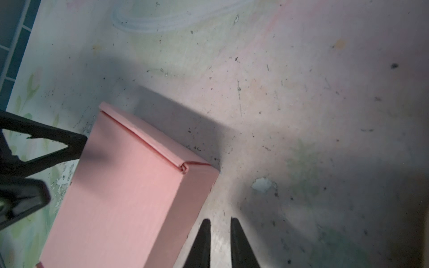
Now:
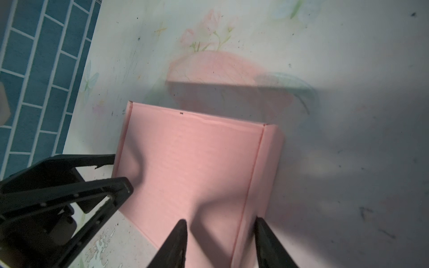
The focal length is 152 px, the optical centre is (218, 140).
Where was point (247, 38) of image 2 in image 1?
out of view
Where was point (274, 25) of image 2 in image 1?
out of view
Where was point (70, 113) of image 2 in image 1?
[27, 28]
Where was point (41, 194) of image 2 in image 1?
moved
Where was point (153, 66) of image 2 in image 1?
out of view
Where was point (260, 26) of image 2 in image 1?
out of view
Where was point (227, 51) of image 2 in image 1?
out of view
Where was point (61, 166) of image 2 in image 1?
moved
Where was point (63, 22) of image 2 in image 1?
out of view
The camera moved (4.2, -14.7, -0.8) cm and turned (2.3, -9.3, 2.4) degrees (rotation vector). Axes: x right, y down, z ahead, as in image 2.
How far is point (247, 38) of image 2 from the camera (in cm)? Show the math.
In image 1: out of view, so can't triangulate
Depth ≈ 14.9 cm
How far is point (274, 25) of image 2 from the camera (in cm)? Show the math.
In image 1: out of view, so can't triangulate
Depth ≈ 13.5 cm
